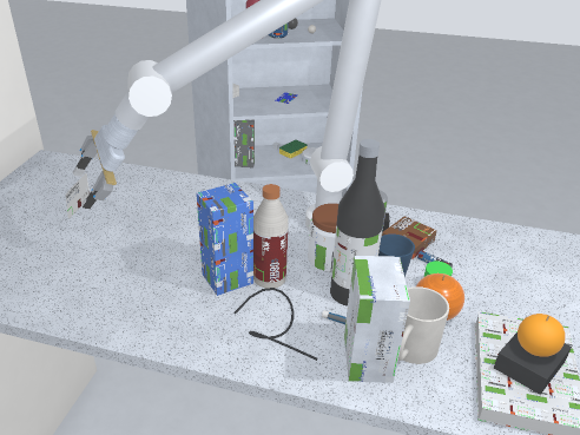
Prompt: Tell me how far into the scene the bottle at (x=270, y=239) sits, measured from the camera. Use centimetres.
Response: Approx. 102.2 centimeters.

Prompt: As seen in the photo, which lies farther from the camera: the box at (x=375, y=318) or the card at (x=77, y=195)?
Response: The card.

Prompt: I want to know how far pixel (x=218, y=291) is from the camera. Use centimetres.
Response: Approx. 105.8 centimeters.

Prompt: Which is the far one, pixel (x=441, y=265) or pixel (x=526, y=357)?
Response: Pixel (x=441, y=265).

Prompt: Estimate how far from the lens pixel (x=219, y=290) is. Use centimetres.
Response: Approx. 105.8 centimeters.

